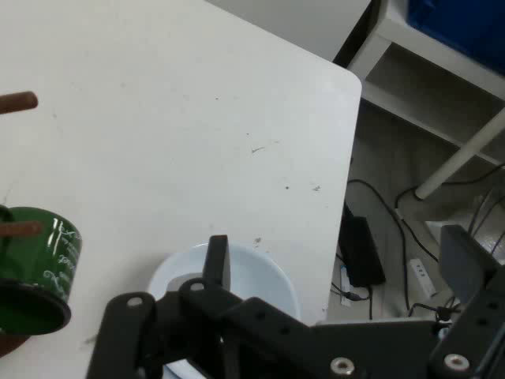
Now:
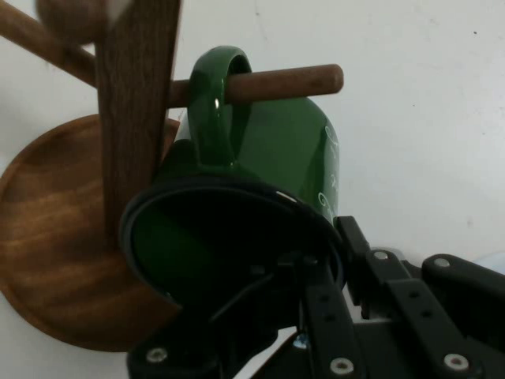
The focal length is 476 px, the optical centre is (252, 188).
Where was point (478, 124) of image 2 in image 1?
[218, 162]
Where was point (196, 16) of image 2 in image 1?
[9, 126]
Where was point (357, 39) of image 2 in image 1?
[131, 120]
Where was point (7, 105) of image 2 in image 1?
out of view
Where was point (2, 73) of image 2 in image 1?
out of view
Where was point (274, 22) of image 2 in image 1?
[68, 118]
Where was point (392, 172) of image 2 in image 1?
[159, 205]
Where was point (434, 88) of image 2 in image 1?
[187, 143]
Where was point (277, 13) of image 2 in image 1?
[69, 112]
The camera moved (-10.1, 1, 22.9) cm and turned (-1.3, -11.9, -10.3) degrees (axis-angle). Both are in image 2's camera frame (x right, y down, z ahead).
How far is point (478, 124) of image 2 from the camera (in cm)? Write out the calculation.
In image 1: (218, 162)
Lens distortion: small
Without the rotation = (218, 162) rotated by (1.3, 11.9, 10.3) degrees = (323, 154)
Disparity in x = 323 − 478 = -155 px
Pixels from centre = 323 − 252 = 71 px
Depth = (focal length × move right − pixels from centre × move ahead) / disparity = (476 × (-10.1) − 71 × 22.9) / (-155) = (-4807.6 − 1625.9) / (-155) = -6433.5 / (-155) = 41.5 cm
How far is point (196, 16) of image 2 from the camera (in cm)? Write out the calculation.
In image 1: (9, 126)
Lens distortion: small
Without the rotation = (9, 126) rotated by (1.3, 11.9, 10.3) degrees = (136, 89)
Disparity in y = 89 − 16 = 73 px
Pixels from centre = 89 − 188 = -99 px
Depth = (focal length × move down − pixels from centre × move ahead) / disparity = (476 × 1 − (-99) × 22.9) / 73 = (476 − (-2267.1)) / 73 = 2743.1 / 73 = 37.6 cm
